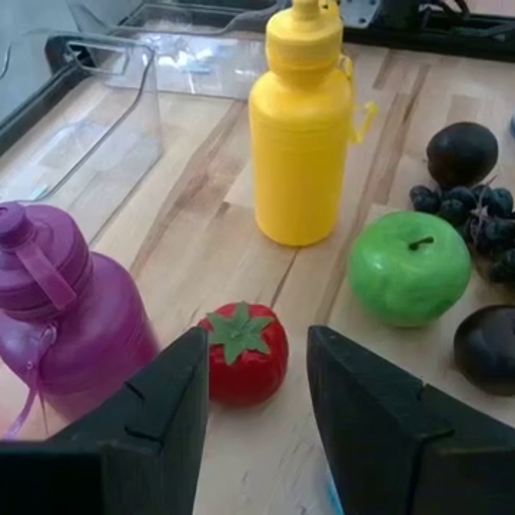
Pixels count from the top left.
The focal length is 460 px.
**Question:** If the green apple and the purple bottle at (62, 306) were both pushed rightward across the camera's view, which of the purple bottle at (62, 306) or the green apple would be in the lead? Return JSON.
**Answer:** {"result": "the green apple"}

**Question:** A helper must lay a rope straight from the camera to one object. Which requires the longest rope, the green apple or the purple bottle at (62, 306)? Return JSON.
**Answer:** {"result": "the green apple"}

**Question:** In an image editor, if I drag the purple bottle at (62, 306) horizontally until it overlaps the gripper, which direction, left or right, do I drag? Return JSON.
**Answer:** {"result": "right"}

**Question:** If the gripper visits the green apple and then comes home, is the homeward part of the trip rightward as seen from the wrist camera? Return JSON.
**Answer:** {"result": "no"}

**Question:** Suppose the green apple were placed in the purple bottle at (62, 306)'s spot. Would it appear larger in the camera image than it does now? Return JSON.
**Answer:** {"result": "yes"}

